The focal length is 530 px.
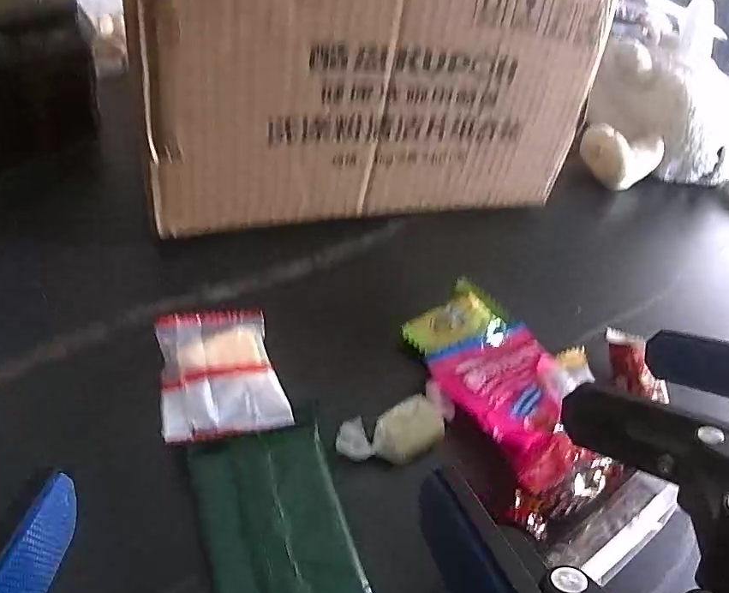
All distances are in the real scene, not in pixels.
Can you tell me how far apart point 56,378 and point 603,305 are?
27.2 cm

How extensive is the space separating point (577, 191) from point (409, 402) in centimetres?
23.7

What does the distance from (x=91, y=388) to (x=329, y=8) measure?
17.1cm

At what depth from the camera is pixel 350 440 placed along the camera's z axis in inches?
7.27

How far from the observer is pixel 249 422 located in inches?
6.58

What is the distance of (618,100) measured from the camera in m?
0.393

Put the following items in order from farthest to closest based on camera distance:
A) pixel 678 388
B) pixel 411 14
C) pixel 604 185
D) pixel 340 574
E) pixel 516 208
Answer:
pixel 604 185 → pixel 516 208 → pixel 678 388 → pixel 411 14 → pixel 340 574

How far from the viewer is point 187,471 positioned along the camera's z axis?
16.7 centimetres

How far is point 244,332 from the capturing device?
20.2 cm

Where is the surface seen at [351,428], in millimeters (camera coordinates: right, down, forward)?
(-4, 48, 189)

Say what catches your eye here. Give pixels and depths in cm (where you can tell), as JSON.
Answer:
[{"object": "dark green packet", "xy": [288, 558], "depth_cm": 14.7}, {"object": "pale wrapped candy", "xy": [394, 434], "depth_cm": 18.5}, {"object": "brown cardboard box", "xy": [365, 68], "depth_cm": 20.2}, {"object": "clear red-striped packet", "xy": [214, 373]}]

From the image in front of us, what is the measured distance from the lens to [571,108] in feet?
0.847

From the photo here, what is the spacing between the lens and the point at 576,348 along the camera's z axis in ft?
0.810

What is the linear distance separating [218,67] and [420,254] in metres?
0.135

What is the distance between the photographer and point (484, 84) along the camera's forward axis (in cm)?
22.8

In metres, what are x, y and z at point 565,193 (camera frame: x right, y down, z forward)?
(0.142, -0.072, 0.344)

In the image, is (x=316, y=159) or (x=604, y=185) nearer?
(x=316, y=159)

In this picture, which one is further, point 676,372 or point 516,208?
point 516,208
